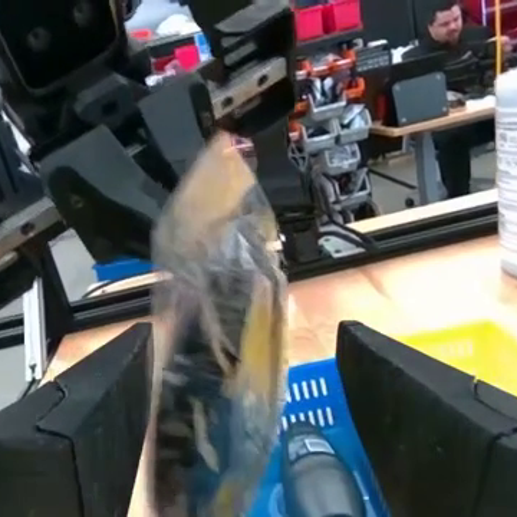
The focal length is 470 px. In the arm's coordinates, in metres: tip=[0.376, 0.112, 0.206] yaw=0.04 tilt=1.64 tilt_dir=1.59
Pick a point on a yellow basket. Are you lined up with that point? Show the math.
Yellow basket: at (476, 346)
Spot straight below the gripper: below the picture
Offset right in the picture ≈ 0.161 m
Offset up in the picture ≈ 0.220 m
Picture right, in the arm's axes = (cos(yaw), sin(yaw)) = (cos(0.04), sin(0.04)) = (0.999, 0.040)
Picture up, in the arm's axes = (-sin(yaw), cos(yaw)) = (-0.040, 0.999)
Move = offset right × picture right + offset up × picture up = 0.161 × (0.999, 0.040) + 0.220 × (-0.040, 0.999) = (0.152, 0.226) m
Target = tip + move = (0.376, 0.112) + (0.152, 0.226) = (0.528, 0.338) m
Distance to move = √(0.152² + 0.226²) = 0.272 m
Lined up (within 0.02 m)? 0.272 ≥ 0.02, so no
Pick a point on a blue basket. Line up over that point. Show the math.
Blue basket: at (316, 402)
Spot straight below the gripper: below the picture
Offset right in the picture ≈ 0.034 m
Offset up in the picture ≈ 0.215 m
Picture right, in the arm's axes = (cos(yaw), sin(yaw)) = (cos(0.04), sin(0.04)) = (0.999, 0.040)
Picture up, in the arm's axes = (-sin(yaw), cos(yaw)) = (-0.040, 0.999)
Move = offset right × picture right + offset up × picture up = 0.034 × (0.999, 0.040) + 0.215 × (-0.040, 0.999) = (0.025, 0.216) m
Target = tip + move = (0.376, 0.112) + (0.025, 0.216) = (0.401, 0.328) m
Distance to move = √(0.025² + 0.216²) = 0.217 m
Lined up to begin with (within 0.02 m)? 0.217 ≥ 0.02, so no
